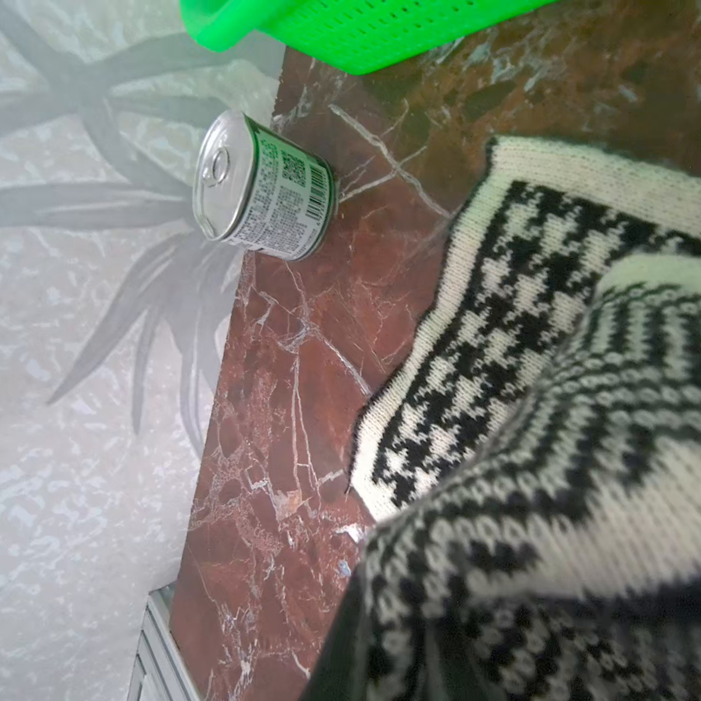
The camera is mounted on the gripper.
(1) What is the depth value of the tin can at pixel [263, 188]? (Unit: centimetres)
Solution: 23.1 centimetres
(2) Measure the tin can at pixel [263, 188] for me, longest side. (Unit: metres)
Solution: 0.098 metres
